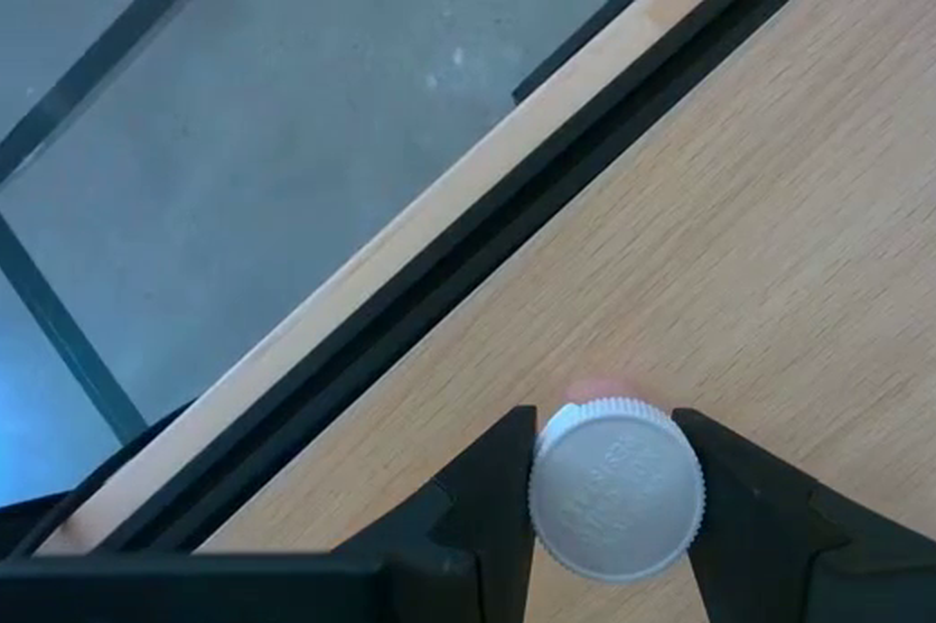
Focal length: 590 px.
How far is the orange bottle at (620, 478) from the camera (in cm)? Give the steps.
Real span ≈ 2.7 cm
Endpoints: (564, 563), (665, 412)
Span in pixels = √((665 - 564)² + (563 - 412)²) = 182 px
Depth = focal length × real span / span in pixels = 590 × 2.7 / 182 = 8.8 cm
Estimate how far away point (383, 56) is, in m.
1.121
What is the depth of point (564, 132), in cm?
18.1
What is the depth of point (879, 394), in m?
0.138
